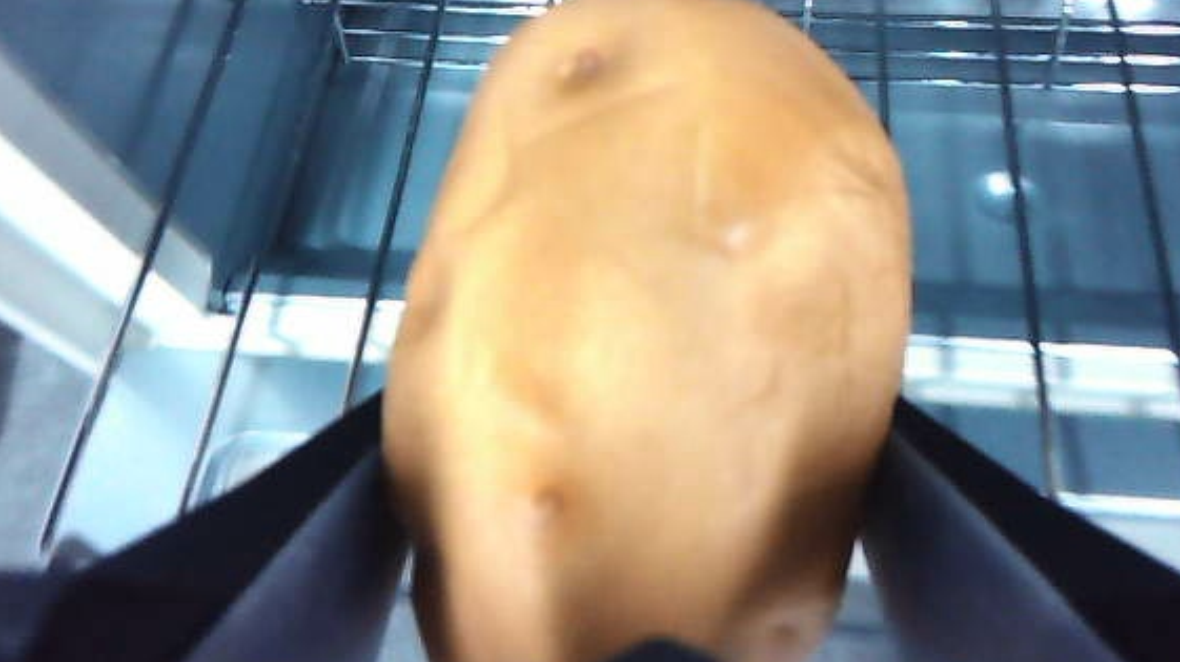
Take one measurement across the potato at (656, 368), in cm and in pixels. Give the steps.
Actual size ≈ 5.2 cm
Endpoints: (406, 306), (888, 427)
Size in the image = √((888 - 406)² + (427 - 306)²) = 497 px
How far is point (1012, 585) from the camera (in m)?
0.086
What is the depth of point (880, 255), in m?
0.095
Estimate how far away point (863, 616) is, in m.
0.219
